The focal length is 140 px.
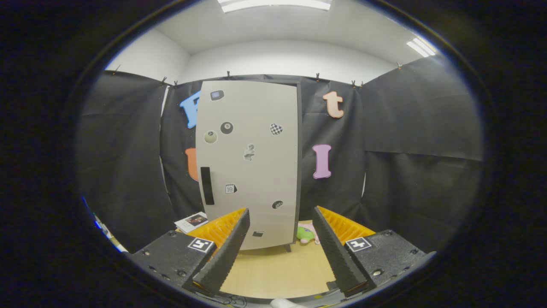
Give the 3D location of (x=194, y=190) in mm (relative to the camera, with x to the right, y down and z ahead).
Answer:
(-698, 333, 967)

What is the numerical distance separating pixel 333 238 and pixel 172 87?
54.80 inches

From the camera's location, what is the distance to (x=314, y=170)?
1031 mm

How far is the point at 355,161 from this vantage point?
1020 millimetres

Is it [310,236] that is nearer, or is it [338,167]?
[310,236]

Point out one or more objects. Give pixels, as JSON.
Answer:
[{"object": "dark handle", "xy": [207, 185]}, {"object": "shoe cabinet door", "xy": [250, 162]}]

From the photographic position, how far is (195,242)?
2.56 inches

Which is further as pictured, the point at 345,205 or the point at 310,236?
the point at 345,205

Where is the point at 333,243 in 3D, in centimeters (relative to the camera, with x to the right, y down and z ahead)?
(4.5, 8.0, 8.1)

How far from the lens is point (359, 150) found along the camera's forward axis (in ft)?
3.33

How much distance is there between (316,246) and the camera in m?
0.62

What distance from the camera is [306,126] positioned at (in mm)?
1008

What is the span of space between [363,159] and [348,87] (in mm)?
745

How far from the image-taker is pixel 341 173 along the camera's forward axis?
103.2 centimetres

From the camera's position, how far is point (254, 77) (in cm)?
92.5

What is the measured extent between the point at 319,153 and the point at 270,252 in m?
0.86

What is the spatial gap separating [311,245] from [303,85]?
1310 mm
